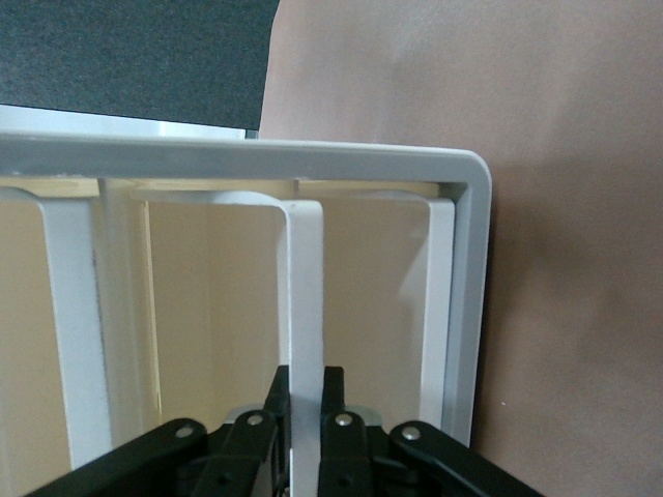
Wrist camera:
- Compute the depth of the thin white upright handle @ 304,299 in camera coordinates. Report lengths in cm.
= 13.3
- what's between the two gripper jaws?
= the middle white strip
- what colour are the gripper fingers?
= The gripper fingers are black.
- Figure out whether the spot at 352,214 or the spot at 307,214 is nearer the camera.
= spot at 307,214
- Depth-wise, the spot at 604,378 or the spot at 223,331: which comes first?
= spot at 604,378
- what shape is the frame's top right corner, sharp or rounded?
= rounded
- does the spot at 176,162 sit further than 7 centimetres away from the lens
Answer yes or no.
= yes
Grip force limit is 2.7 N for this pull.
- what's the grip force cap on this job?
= 2.7 N
